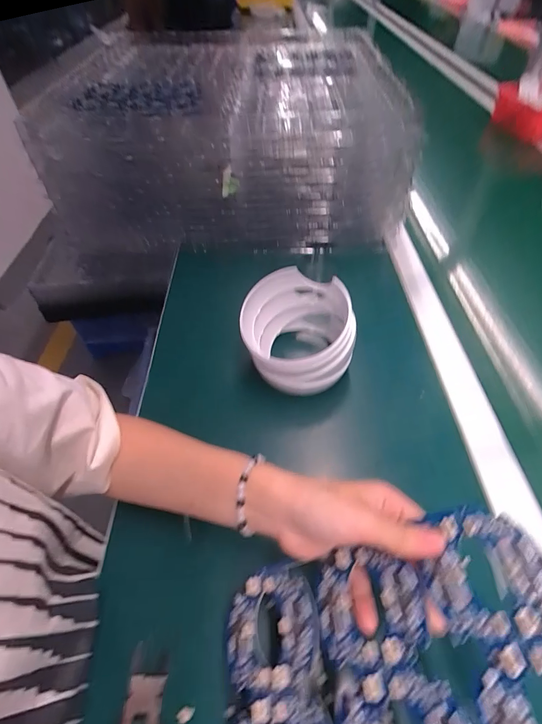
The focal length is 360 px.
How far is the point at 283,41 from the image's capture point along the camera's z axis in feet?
2.686

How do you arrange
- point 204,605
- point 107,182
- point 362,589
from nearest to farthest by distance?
1. point 362,589
2. point 204,605
3. point 107,182

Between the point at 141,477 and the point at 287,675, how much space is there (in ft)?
0.563

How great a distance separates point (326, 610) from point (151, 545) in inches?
6.49

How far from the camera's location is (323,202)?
0.532 metres

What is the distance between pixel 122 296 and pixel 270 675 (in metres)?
1.107

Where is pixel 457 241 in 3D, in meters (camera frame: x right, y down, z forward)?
(0.653, -0.420, 1.256)

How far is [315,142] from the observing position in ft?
1.600

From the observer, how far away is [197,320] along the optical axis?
2.353 ft

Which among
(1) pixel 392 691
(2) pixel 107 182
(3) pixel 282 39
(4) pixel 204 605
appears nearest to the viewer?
(1) pixel 392 691

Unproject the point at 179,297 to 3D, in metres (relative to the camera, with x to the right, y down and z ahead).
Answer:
(-0.174, -0.123, 0.683)

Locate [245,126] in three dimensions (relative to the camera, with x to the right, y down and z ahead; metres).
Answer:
(-0.034, -0.314, 0.479)

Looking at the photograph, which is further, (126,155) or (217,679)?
(126,155)

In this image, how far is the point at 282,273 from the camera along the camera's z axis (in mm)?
407

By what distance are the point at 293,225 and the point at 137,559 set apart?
47.8 cm

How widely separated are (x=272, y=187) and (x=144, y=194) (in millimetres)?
186

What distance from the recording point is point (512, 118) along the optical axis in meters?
0.946

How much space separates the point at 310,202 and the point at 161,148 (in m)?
0.216

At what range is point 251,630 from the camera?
0.241m

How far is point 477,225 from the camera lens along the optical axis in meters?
1.187

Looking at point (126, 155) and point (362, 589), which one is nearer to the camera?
point (362, 589)

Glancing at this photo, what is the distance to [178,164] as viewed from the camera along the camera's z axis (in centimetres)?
48.6
